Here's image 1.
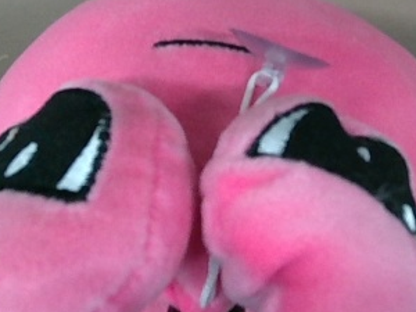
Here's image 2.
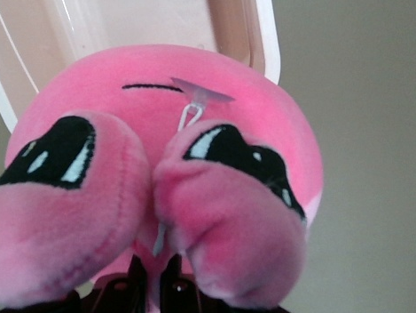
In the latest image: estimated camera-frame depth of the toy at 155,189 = 101 millimeters
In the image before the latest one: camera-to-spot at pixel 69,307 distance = 88 millimeters
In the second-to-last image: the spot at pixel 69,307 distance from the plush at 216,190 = 32 millimeters
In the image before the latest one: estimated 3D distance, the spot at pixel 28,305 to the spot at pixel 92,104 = 39 millimeters
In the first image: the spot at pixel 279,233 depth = 94 millimeters
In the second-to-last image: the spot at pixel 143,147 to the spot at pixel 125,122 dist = 6 millimeters
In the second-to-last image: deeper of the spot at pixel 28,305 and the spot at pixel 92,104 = The spot at pixel 92,104
